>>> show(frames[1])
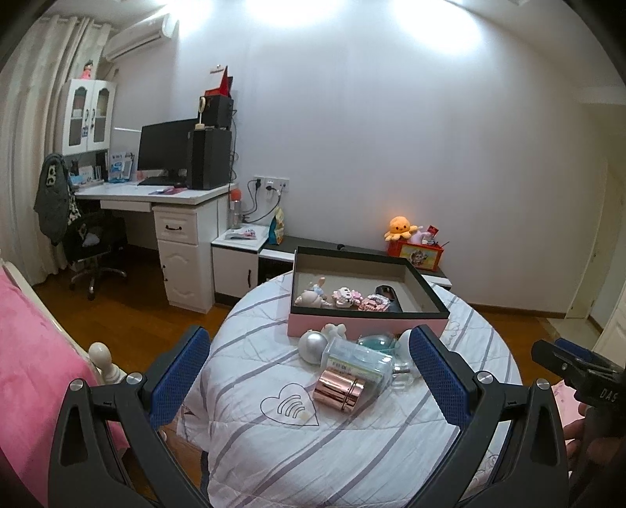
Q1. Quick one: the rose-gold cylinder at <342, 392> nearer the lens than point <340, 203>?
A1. Yes.

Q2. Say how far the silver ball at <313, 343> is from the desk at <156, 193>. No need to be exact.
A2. Roughly 51 in.

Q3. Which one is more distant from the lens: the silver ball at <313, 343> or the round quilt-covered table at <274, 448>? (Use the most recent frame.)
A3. The silver ball.

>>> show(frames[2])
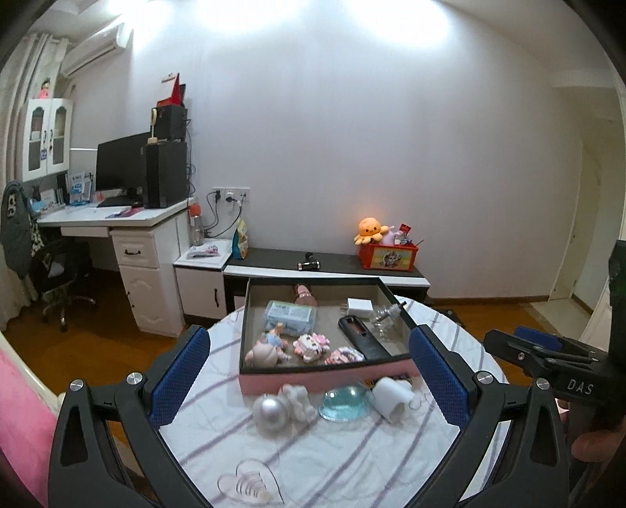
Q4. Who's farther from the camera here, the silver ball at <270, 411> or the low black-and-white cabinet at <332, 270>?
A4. The low black-and-white cabinet.

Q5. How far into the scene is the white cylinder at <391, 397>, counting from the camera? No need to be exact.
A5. Roughly 10 in.

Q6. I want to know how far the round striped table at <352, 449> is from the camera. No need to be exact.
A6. Roughly 8 in.

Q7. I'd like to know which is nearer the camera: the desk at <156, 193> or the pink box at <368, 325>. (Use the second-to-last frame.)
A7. The pink box.

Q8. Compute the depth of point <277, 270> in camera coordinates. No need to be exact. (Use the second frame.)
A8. Roughly 51 in.

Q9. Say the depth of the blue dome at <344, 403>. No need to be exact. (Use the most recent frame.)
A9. Roughly 11 in.

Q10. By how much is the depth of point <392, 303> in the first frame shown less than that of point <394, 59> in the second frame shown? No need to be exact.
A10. 25 in.

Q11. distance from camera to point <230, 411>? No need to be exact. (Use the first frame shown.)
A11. Roughly 9 in.

